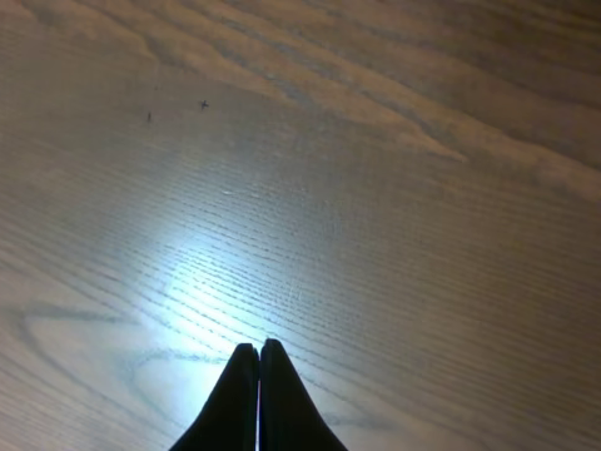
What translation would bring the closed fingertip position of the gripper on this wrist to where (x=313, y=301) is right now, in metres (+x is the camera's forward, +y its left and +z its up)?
(0.178, -0.018, -0.016)

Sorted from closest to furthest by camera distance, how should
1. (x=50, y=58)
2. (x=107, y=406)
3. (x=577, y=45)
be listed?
(x=577, y=45)
(x=50, y=58)
(x=107, y=406)

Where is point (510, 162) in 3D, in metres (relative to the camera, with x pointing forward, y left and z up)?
(0.245, -0.119, 0.036)

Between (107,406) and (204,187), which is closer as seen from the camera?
(204,187)

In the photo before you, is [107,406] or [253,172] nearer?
[253,172]

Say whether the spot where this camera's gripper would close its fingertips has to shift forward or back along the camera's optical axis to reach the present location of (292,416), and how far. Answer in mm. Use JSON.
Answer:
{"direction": "back", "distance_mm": 33}

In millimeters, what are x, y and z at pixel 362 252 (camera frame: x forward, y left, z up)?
(263, -38, -17)

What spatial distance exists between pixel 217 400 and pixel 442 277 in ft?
0.724

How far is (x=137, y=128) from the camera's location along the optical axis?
0.259 m

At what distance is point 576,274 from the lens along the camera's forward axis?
10.02 inches

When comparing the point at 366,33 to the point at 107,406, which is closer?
the point at 366,33

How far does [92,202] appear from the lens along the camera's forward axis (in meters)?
0.272

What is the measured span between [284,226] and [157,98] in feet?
0.383

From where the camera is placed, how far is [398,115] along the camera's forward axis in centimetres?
24.5

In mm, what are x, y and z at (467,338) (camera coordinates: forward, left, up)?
(268, -104, -71)

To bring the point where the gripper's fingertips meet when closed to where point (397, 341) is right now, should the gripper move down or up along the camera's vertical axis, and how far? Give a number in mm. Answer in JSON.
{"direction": "down", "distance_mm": 41}

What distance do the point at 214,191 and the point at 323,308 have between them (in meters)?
0.106

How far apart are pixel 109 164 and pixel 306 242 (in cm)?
14.3

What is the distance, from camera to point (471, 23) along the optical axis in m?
0.232

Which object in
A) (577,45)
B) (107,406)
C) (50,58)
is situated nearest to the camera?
(577,45)

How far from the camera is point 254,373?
8.1 cm

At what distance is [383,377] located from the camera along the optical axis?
279mm

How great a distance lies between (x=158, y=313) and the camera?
0.932 ft

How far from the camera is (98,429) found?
12.18 inches

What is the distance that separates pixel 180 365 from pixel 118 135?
16.9 centimetres

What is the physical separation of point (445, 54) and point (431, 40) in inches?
0.43

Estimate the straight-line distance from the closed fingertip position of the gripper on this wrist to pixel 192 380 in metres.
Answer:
0.224
